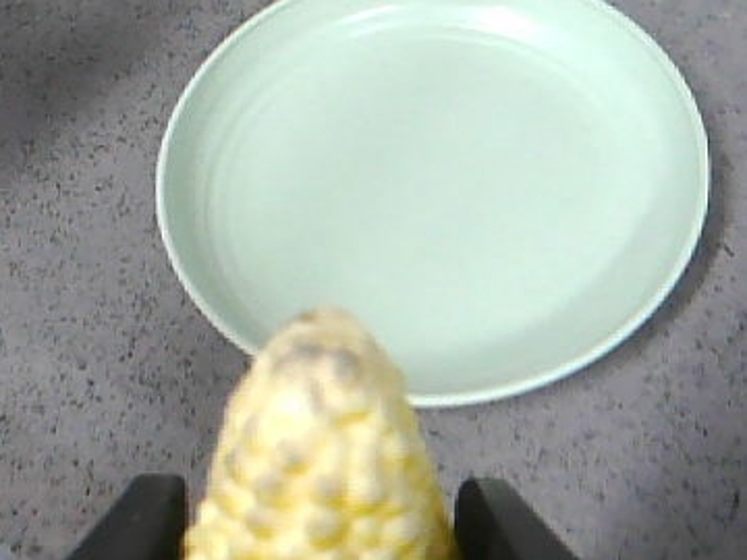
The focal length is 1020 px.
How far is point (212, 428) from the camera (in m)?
0.35
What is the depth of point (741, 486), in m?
0.33
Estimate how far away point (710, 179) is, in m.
0.35
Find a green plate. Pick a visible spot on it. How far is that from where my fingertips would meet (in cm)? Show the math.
Where the fingertips would meet: at (322, 546), depth ≈ 12.0 cm
Green plate: at (453, 152), depth ≈ 39.5 cm
Ahead = object depth − fingertip depth = 39.5 − 12.0 = 27.5 cm
Right of the fingertips ≈ 5.1 cm
Down from the fingertips ≈ -8.5 cm
Total distance = √(ahead² + right² + down²) = √(27.5² + 5.1² + (-8.5)²) = 29.2 cm
